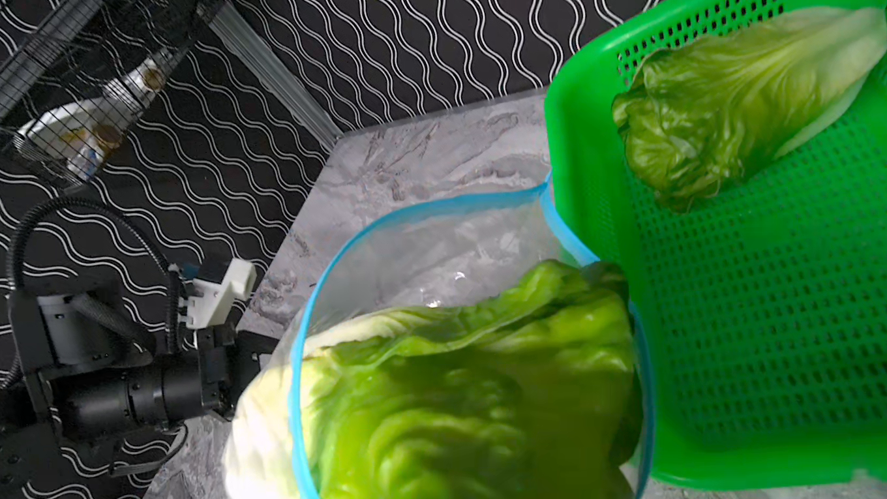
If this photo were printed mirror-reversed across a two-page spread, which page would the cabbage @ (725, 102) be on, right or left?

left

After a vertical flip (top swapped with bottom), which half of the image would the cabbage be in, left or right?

right

